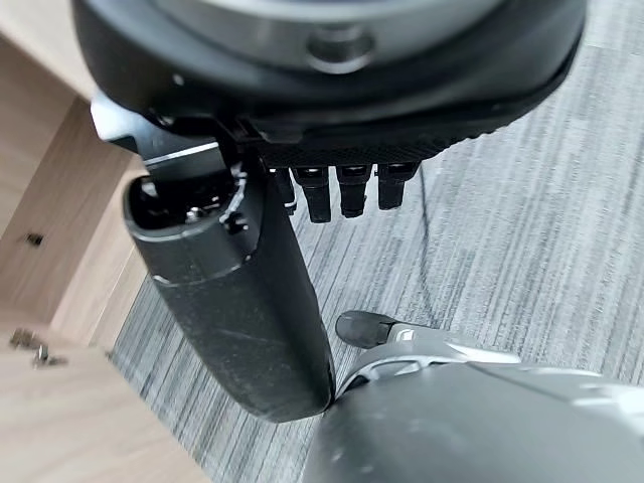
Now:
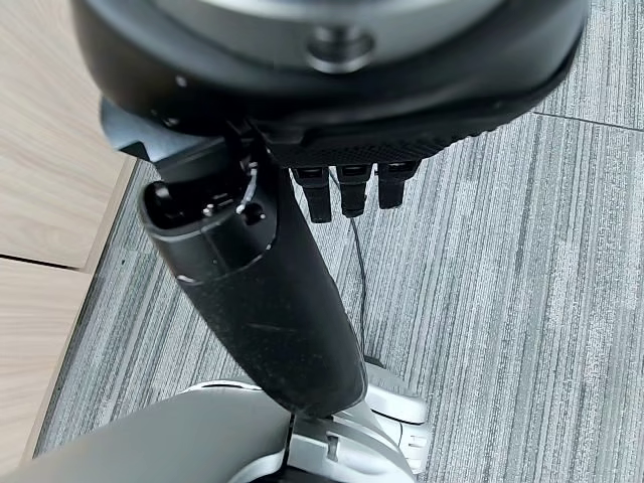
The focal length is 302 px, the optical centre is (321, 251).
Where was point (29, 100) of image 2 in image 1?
out of view
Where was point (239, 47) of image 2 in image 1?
on the gripper
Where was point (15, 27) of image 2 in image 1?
out of view
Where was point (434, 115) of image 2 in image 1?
on the gripper
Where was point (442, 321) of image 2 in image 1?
[533, 260]
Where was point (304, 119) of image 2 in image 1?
on the gripper
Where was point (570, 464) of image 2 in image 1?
out of view
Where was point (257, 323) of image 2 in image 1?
on the gripper
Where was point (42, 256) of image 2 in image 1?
hidden
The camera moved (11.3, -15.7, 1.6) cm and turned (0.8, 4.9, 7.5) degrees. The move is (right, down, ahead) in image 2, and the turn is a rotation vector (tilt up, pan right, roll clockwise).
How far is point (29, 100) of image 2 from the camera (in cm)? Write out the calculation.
Match in image 1: out of view, so can't triangulate
Depth by eye ≈ 45.5 cm
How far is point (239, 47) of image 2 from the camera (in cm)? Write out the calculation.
Match in image 1: it moves with the camera, so can't triangulate
Depth by eye ≈ 4.3 cm
